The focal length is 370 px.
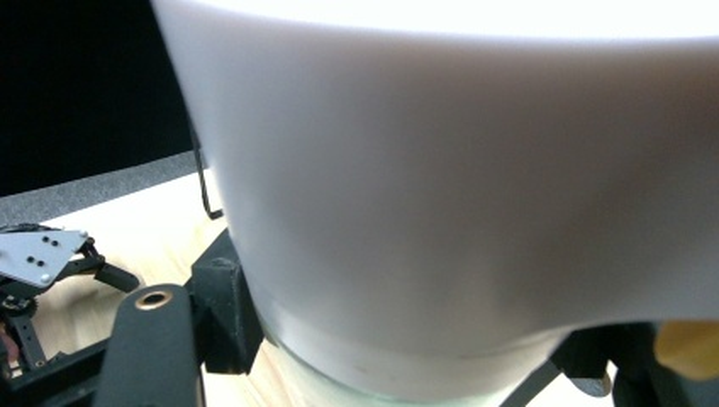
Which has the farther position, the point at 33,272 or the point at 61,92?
the point at 61,92

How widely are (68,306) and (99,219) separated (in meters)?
0.127

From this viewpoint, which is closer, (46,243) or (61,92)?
(46,243)

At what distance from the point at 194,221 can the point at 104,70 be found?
78.8 centimetres

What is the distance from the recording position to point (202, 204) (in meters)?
0.495

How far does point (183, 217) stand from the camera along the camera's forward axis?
1.548ft

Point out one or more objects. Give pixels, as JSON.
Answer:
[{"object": "white lid", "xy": [441, 170]}]

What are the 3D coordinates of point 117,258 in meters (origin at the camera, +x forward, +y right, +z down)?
(0.416, -0.274, 0.063)

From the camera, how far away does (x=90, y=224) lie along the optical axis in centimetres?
44.9

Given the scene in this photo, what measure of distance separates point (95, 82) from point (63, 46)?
0.104m

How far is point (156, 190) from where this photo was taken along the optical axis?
0.504 m

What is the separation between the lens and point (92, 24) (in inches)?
35.75

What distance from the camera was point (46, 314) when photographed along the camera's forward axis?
35.9 centimetres

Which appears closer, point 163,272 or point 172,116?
point 163,272

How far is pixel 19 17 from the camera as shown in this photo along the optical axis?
0.832 m

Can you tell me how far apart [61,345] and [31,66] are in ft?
2.913

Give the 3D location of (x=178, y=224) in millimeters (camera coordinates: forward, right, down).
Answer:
(463, -227, 27)

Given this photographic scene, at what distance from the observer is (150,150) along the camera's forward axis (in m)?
1.213
